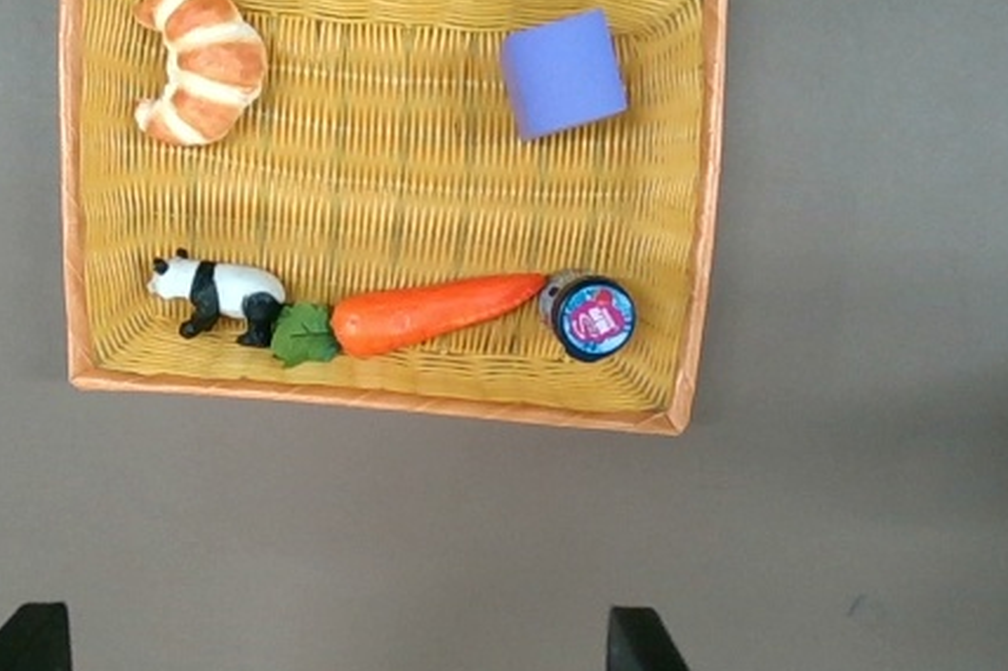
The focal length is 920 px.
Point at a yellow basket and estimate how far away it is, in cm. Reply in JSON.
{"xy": [375, 170], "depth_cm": 61.3}
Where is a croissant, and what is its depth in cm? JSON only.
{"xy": [217, 60], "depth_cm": 55.5}
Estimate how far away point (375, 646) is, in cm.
67.2
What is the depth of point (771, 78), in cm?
60.3
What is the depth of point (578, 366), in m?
0.614
